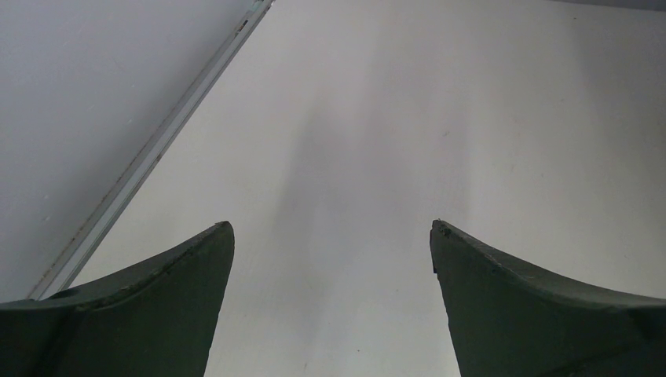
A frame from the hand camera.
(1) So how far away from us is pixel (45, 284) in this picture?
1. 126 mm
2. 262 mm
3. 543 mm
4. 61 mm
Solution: 2
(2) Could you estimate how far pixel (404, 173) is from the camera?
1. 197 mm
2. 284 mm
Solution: 2
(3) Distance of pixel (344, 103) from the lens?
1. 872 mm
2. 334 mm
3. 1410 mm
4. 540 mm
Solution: 2
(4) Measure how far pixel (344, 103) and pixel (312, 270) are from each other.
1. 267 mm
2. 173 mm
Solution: 2
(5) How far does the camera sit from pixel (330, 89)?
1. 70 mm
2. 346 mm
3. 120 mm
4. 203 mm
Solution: 2
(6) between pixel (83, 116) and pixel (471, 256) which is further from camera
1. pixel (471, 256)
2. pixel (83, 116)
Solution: 2
